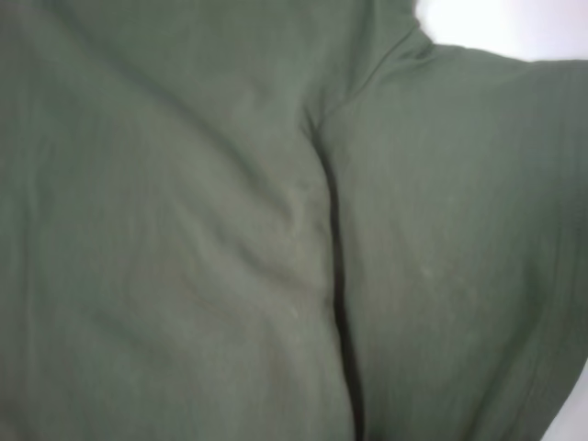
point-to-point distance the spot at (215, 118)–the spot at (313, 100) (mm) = 55
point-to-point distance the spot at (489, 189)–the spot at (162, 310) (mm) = 151
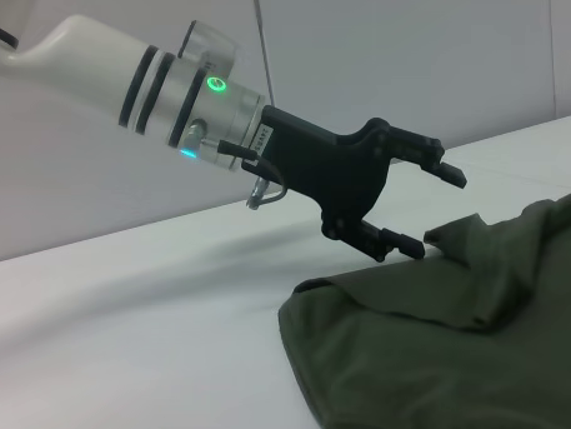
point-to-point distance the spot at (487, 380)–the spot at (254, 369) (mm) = 143
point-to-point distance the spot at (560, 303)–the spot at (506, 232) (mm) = 112
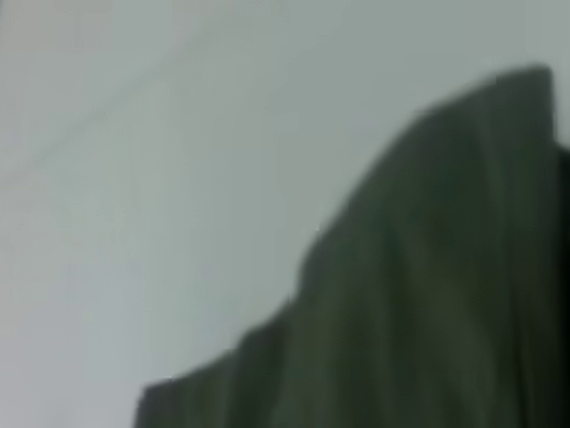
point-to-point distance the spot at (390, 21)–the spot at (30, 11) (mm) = 518
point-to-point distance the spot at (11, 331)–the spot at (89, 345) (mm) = 129
